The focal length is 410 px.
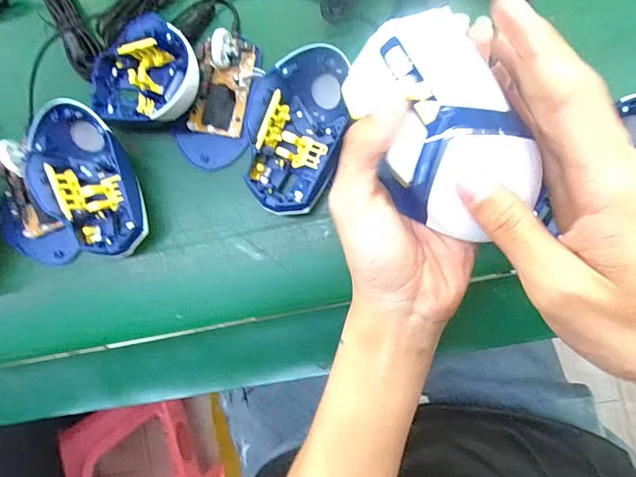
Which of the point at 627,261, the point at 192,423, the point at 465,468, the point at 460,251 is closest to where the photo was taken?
the point at 627,261

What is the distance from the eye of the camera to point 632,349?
0.531 feet

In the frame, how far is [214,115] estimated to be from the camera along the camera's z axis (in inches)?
13.04

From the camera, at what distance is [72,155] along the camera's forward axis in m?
0.327

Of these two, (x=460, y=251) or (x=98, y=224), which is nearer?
(x=460, y=251)

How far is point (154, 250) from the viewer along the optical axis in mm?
338

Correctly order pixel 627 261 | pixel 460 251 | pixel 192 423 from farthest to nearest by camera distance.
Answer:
pixel 192 423, pixel 460 251, pixel 627 261

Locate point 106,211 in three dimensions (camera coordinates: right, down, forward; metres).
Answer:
(-0.173, -0.022, 0.333)

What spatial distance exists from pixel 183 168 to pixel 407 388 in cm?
24.2

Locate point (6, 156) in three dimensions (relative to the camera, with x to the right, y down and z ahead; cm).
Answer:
(-24.9, -6.6, 32.4)

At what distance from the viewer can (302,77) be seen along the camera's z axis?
1.002 ft

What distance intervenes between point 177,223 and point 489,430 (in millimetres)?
309

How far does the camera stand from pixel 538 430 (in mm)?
337

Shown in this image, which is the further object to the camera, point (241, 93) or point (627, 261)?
point (241, 93)

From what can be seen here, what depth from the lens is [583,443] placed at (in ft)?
1.073

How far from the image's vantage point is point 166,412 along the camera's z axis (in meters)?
0.902

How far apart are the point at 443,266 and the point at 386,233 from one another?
0.040m

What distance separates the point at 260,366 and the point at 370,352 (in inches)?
4.90

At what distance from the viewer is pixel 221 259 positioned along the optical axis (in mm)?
336

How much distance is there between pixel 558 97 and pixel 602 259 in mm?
63

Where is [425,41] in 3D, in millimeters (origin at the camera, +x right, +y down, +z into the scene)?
(52, -95, 200)

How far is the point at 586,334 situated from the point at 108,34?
37.3 centimetres

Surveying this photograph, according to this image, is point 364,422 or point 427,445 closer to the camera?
point 364,422
